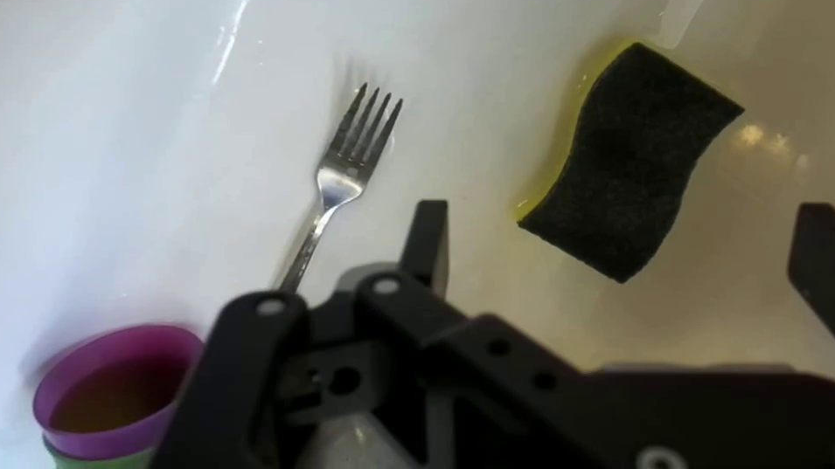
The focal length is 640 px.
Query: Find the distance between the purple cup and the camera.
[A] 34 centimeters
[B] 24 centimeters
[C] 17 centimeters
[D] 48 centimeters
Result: A
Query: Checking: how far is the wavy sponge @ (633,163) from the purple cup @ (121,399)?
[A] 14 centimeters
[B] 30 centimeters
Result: B
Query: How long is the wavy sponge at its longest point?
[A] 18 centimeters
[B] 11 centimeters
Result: B
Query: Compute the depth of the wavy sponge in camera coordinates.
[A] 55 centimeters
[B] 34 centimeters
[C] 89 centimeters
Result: B
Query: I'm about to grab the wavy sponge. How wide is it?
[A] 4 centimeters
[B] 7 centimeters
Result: B
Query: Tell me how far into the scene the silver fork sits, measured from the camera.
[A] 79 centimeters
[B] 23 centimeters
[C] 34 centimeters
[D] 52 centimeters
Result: C
